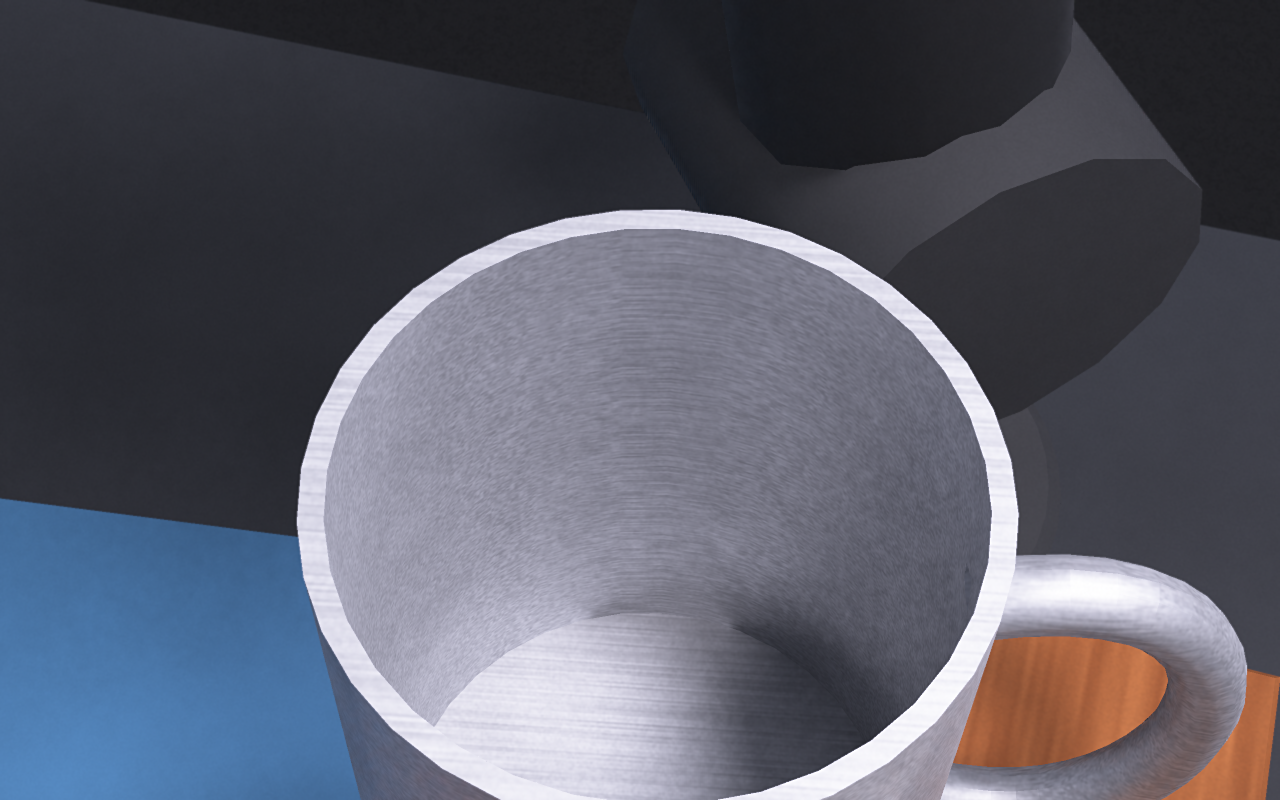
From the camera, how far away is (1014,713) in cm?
34.1

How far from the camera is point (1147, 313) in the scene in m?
0.46

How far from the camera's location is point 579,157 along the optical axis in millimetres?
671

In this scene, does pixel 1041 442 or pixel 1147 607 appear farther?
pixel 1041 442

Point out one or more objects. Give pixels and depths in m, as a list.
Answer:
- mug [698,539]: 0.324 m

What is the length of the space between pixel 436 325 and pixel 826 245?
0.540 feet

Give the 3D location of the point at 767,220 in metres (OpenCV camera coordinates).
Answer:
(0.026, -0.036, 0.423)

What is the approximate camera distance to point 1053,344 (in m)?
0.45

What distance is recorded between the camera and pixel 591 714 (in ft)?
1.10

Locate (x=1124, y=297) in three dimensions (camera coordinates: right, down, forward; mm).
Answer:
(104, -22, 446)

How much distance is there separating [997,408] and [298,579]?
21.8 centimetres

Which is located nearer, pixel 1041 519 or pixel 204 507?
pixel 1041 519

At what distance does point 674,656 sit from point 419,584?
0.06 m

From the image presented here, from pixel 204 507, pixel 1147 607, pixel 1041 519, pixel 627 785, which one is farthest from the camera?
pixel 204 507

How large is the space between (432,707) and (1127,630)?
12.2cm

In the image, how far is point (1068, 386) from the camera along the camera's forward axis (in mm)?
624

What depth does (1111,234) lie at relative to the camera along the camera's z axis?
0.42 meters

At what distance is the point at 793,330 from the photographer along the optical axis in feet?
0.89
